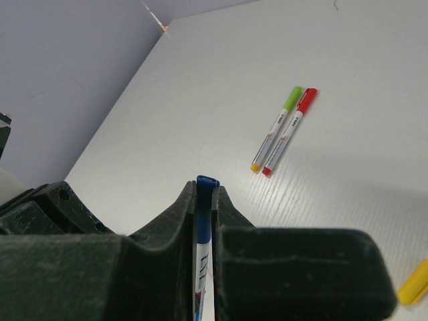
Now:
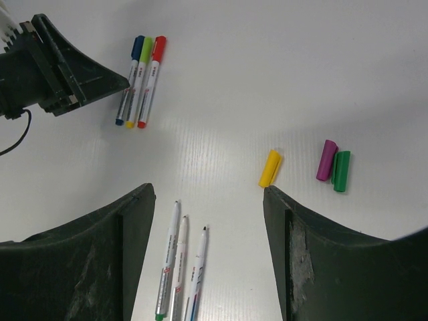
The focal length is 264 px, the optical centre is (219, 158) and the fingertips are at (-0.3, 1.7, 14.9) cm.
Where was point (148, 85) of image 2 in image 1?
[285, 133]
